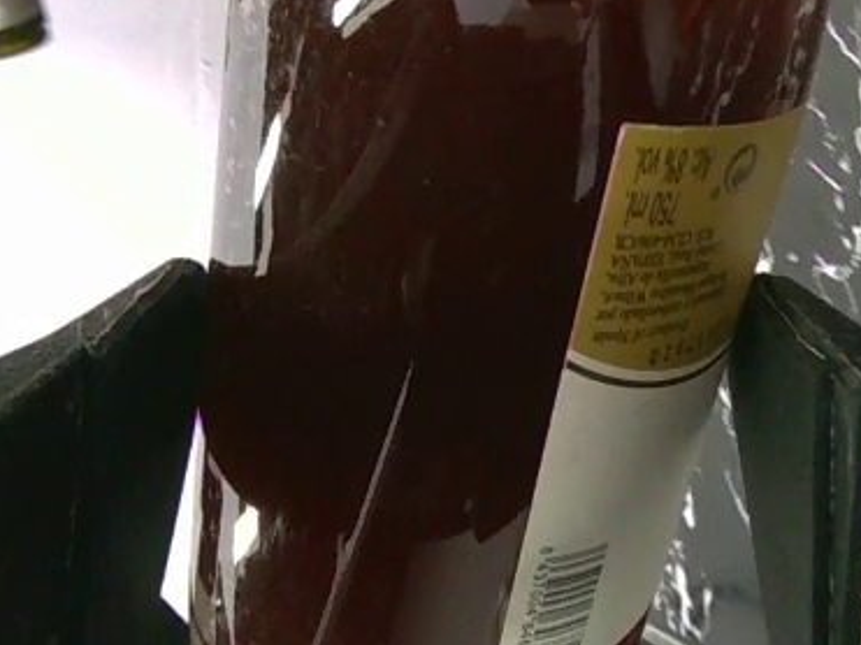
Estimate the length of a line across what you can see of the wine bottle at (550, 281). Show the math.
Actual size ≈ 6.3 cm
Edges: (213, 241), (739, 304)
Size in the image = √((739 − 213)² + (304 − 241)²) = 530 px
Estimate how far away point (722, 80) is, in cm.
10.2
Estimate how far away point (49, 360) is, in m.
0.101
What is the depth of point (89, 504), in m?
0.097
